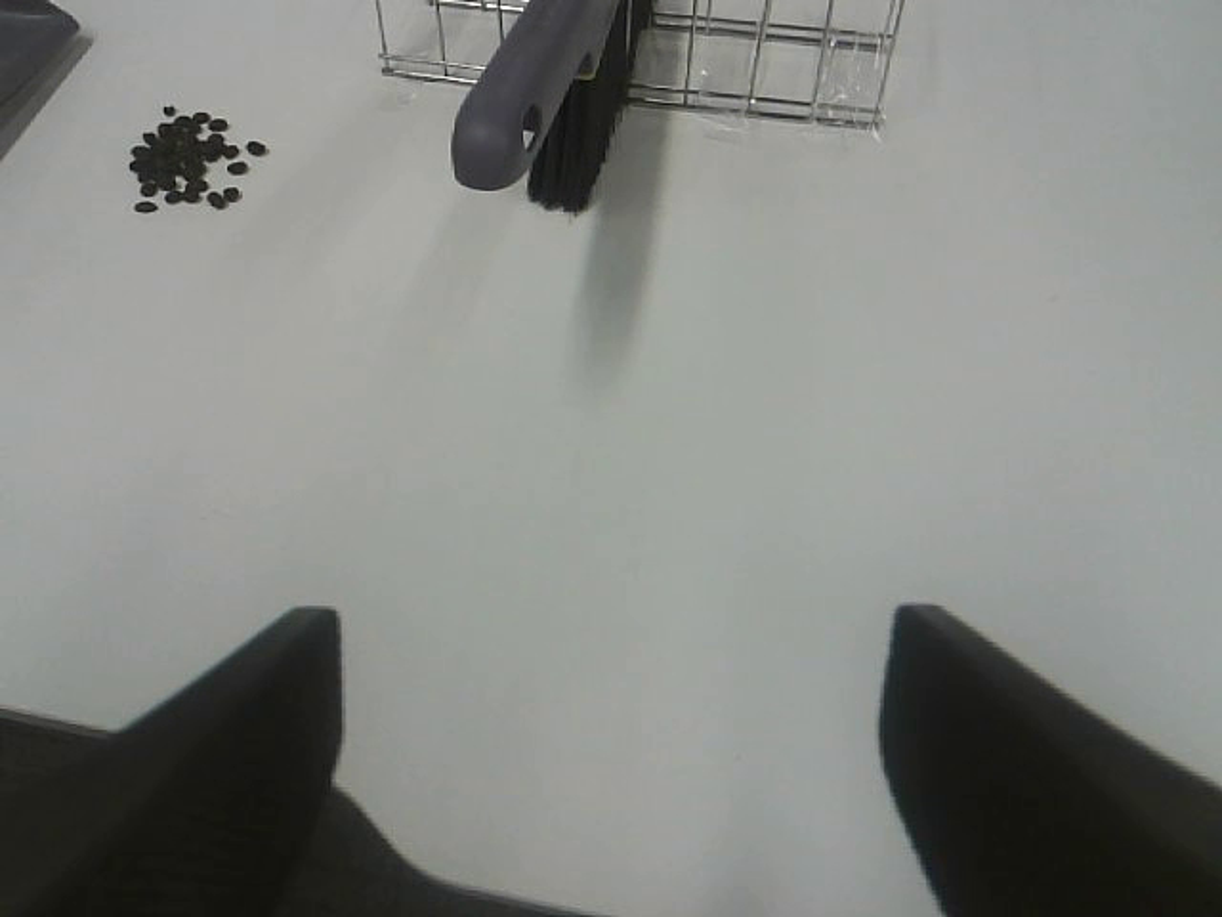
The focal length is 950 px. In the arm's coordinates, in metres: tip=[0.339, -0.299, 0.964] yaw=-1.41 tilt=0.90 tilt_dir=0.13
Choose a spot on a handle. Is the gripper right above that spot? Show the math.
Handle: at (554, 42)
Where the gripper would land: (571, 879)
Offset right in the picture ≈ -0.013 m
Offset up in the picture ≈ 0.289 m
Picture right, in the arm's axes = (cos(yaw), sin(yaw)) = (cos(-1.41), sin(-1.41)) = (0.160, -0.987)
Picture up, in the arm's axes = (-sin(yaw), cos(yaw)) = (0.987, 0.160)
Move = offset right * picture right + offset up * picture up = -0.013 * (0.160, -0.987) + 0.289 * (0.987, 0.160) = (0.283, 0.059) m
New position = tip + move = (0.339, -0.299) + (0.283, 0.059) = (0.622, -0.240) m
Length of the move = sqrt(0.283^2 + 0.059^2) = 0.289 m
Lined up (within 0.02 m)? 0.289 >= 0.02, so no
